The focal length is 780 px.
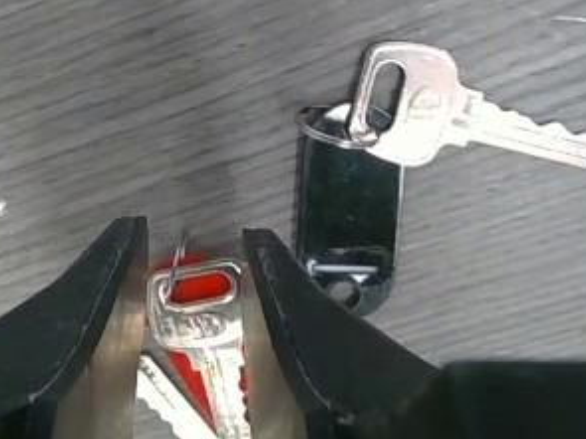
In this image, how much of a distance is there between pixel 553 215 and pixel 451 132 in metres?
0.030

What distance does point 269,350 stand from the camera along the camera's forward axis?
0.094 metres

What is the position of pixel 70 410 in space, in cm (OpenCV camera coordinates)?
(-2.1, 1.8, 7.1)

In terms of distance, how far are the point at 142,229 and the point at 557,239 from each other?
0.089m

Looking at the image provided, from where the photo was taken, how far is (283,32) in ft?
0.525

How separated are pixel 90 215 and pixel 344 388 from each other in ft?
0.349

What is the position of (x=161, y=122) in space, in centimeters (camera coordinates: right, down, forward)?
(-2.8, -2.1, 16.4)

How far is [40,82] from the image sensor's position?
0.160 metres

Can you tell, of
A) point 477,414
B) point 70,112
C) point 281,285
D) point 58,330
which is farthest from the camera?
point 70,112

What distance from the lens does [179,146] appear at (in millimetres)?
166

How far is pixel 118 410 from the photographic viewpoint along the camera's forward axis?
11.0 centimetres

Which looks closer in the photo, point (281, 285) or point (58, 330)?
point (58, 330)

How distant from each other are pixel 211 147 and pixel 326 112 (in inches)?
1.01

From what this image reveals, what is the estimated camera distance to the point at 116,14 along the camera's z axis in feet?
0.515

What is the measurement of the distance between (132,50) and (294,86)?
0.115 feet

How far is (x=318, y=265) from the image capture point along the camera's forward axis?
0.172 meters

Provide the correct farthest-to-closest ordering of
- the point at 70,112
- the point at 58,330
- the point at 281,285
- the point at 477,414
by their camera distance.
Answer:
the point at 70,112 > the point at 281,285 > the point at 58,330 > the point at 477,414

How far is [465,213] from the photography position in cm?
17.3

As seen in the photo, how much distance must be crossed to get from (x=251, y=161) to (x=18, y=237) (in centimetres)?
5.5

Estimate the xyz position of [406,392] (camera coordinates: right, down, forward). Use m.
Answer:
(0.010, 0.016, 0.077)

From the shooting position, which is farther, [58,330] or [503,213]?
[503,213]

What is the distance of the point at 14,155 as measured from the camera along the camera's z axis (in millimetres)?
165

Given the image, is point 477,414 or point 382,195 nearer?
point 477,414
